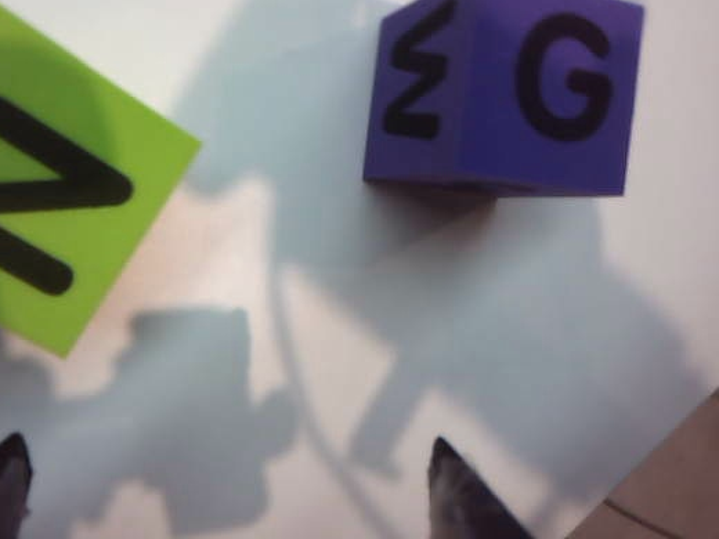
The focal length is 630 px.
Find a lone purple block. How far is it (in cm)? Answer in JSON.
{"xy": [505, 80], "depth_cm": 14.9}
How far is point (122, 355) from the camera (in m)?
0.171
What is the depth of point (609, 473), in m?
0.225
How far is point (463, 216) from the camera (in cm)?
20.5
